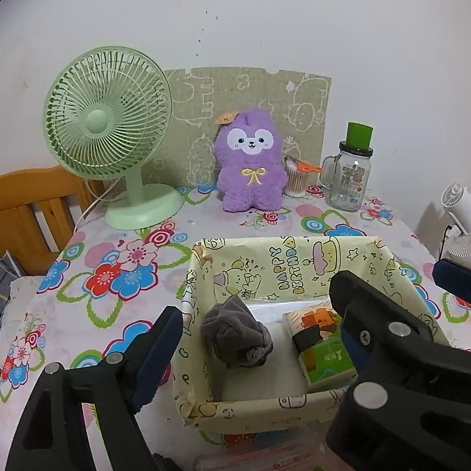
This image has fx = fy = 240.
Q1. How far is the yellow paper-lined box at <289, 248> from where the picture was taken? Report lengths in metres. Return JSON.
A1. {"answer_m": 0.231}

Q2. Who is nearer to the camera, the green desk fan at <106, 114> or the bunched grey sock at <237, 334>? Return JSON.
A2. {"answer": "bunched grey sock"}

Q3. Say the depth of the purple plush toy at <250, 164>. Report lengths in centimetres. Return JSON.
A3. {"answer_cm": 42.9}

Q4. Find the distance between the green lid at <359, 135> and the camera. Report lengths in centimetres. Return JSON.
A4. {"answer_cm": 40.4}

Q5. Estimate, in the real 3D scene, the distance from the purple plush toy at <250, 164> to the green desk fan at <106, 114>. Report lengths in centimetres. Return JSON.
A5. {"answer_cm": 27.0}

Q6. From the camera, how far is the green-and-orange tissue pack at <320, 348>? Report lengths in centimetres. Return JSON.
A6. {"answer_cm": 17.7}

